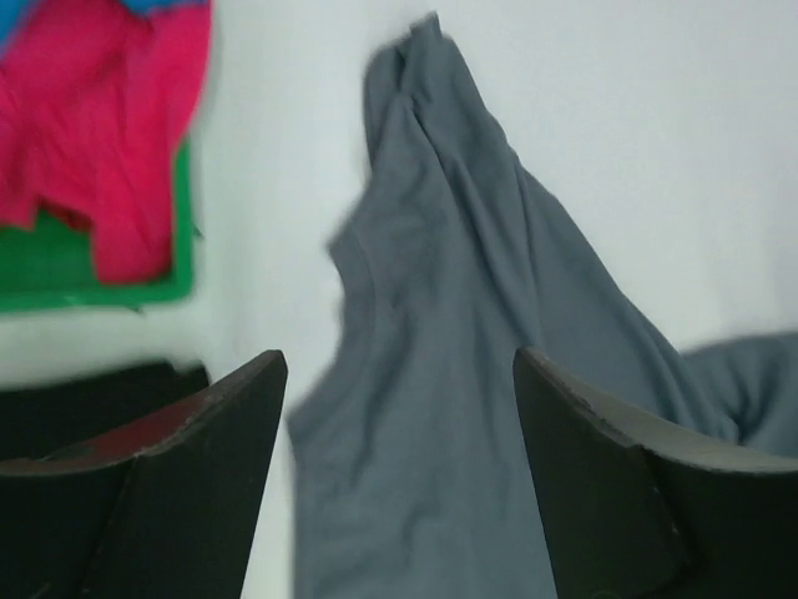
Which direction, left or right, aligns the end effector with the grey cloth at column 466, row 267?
To grasp the grey cloth at column 466, row 267, the jaws have to slide right.
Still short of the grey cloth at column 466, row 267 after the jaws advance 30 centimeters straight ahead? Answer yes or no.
No
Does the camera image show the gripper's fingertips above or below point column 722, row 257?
In the camera image, the gripper's fingertips are below point column 722, row 257.
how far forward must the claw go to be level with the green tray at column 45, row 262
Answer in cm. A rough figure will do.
In the pointing direction, the distance still to close between the jaws and the green tray at column 45, row 262 is 17 centimeters.
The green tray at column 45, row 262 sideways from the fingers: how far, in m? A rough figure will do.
I need to move sideways to line up with the green tray at column 45, row 262, and the move is 0.27 meters left.
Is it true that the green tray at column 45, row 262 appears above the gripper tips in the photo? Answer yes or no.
Yes.
